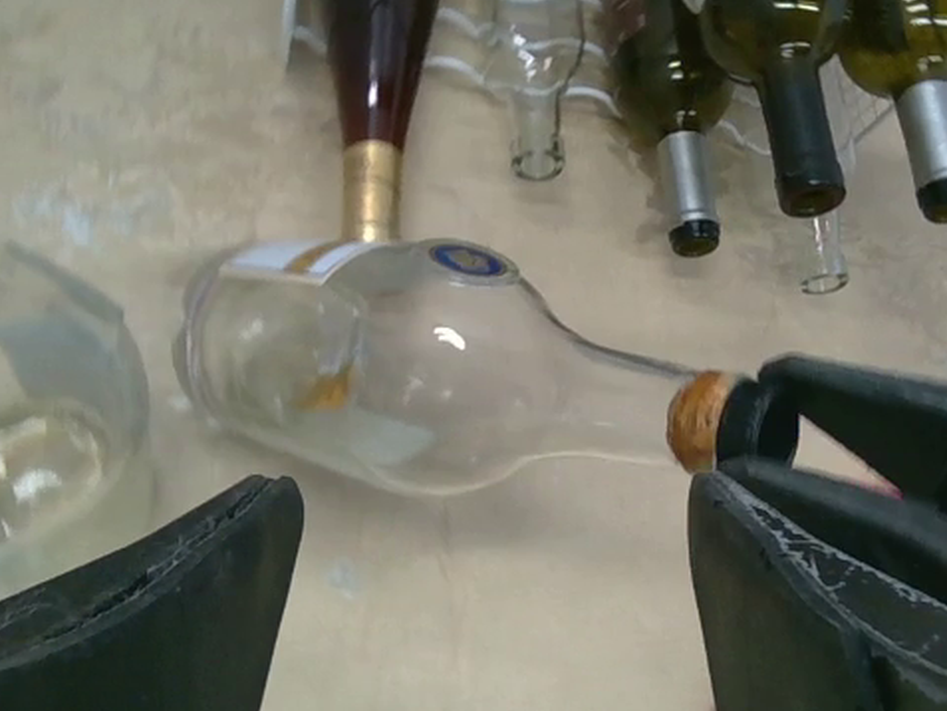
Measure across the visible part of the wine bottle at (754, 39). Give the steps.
Real size ~ 6.4 cm
Edge pixels: (705, 45), (839, 29)
Apparent size = sqrt((839 - 705)**2 + (45 - 29)**2) = 135 px
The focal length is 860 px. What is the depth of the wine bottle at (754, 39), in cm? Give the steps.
Depth = focal length * real size / apparent size = 860 * 6.4 / 135 = 40.8 cm
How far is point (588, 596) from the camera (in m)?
0.421
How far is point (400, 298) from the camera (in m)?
0.272
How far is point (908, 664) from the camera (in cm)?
6.9
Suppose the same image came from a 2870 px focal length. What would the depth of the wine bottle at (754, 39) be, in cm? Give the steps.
Depth = focal length * real size / apparent size = 2870 * 6.4 / 135 = 136.1 cm
